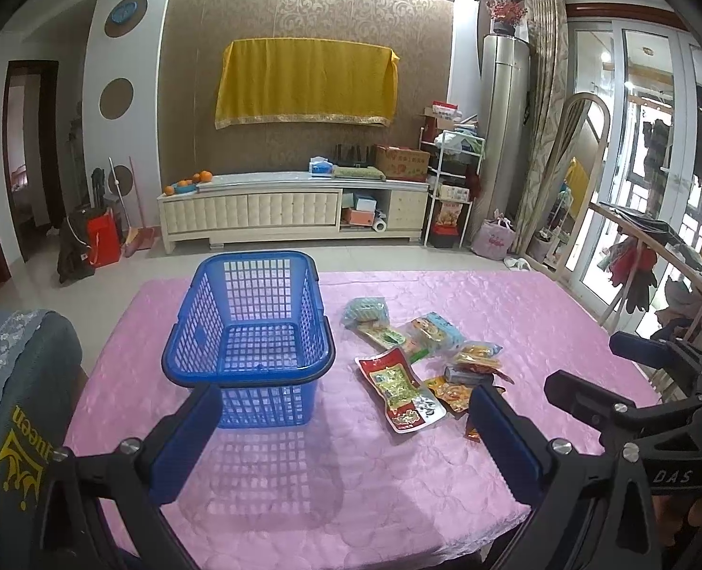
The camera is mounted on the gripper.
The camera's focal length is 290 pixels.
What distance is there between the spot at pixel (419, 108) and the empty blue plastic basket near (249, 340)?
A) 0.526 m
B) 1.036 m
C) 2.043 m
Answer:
C) 2.043 m
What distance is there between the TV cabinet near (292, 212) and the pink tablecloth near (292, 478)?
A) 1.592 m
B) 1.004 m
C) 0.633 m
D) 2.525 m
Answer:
A) 1.592 m
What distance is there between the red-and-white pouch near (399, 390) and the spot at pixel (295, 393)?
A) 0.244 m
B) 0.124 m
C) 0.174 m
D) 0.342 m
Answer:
C) 0.174 m
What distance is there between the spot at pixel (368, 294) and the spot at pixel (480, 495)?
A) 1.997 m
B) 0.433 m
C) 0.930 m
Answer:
B) 0.433 m
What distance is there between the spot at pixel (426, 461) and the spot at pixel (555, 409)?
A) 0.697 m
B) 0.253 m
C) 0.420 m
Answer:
B) 0.253 m
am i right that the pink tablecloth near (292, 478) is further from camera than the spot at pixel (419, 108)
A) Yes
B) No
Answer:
B) No
